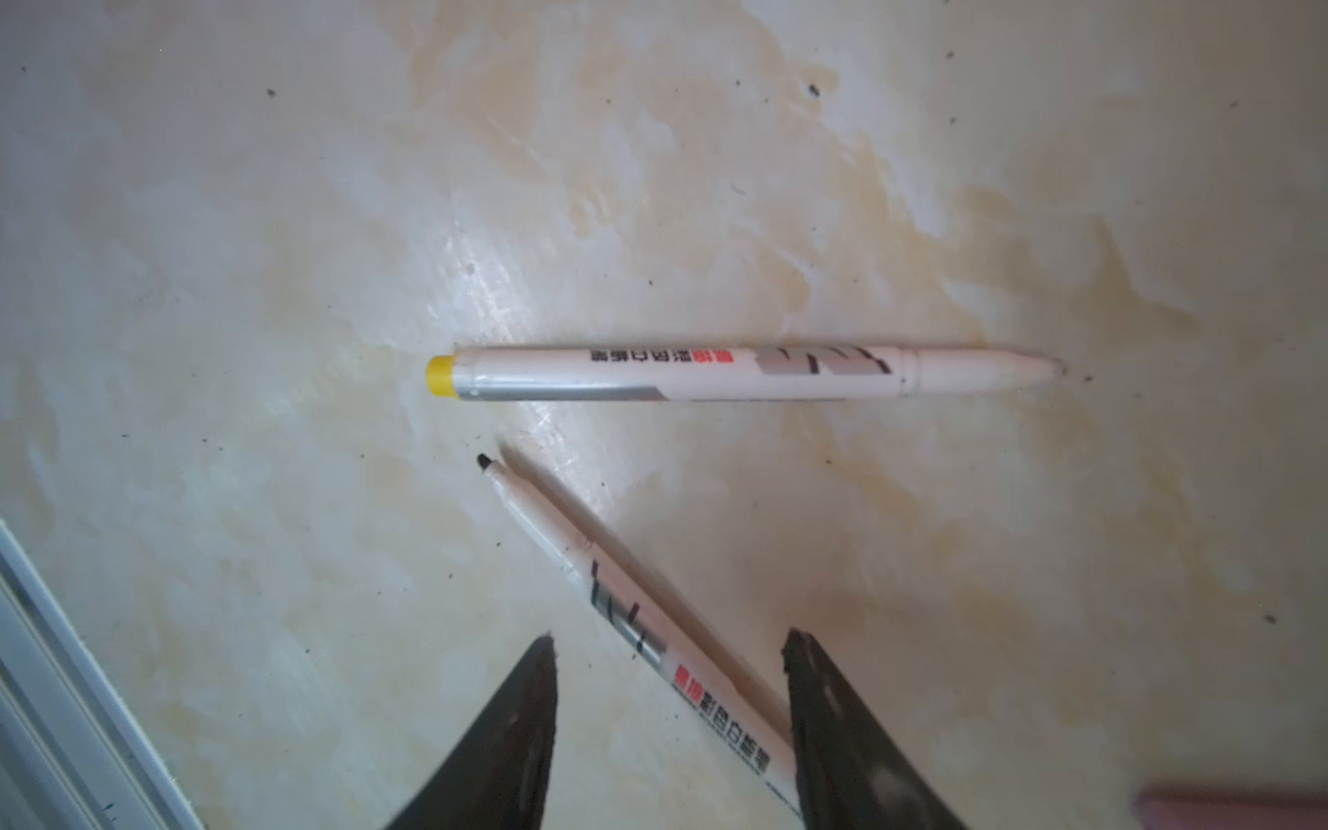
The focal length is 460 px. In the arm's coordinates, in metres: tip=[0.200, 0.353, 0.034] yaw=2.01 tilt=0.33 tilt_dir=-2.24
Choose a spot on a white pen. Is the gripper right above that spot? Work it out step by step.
White pen: pixel (777, 373)
Spot straight below the gripper: (677, 599)
Error right in the picture ≈ 0.021 m
Error up in the picture ≈ 0.054 m
Picture right, in the arm's axes = (cos(yaw), sin(yaw)) = (cos(2.01), sin(2.01)) = (-0.425, 0.905)
Picture up, in the arm's axes = (-sin(yaw), cos(yaw)) = (-0.905, -0.425)
Move = error right × picture right + error up × picture up = 0.021 × (-0.425, 0.905) + 0.054 × (-0.905, -0.425) = (-0.058, -0.004) m
Target = tip + move = (0.200, 0.353) + (-0.058, -0.004) = (0.142, 0.349) m
Distance to move = √((-0.058)² + (-0.004)²) = 0.058 m
Lined up (within 0.02 m)? 0.058 ≥ 0.02, so no
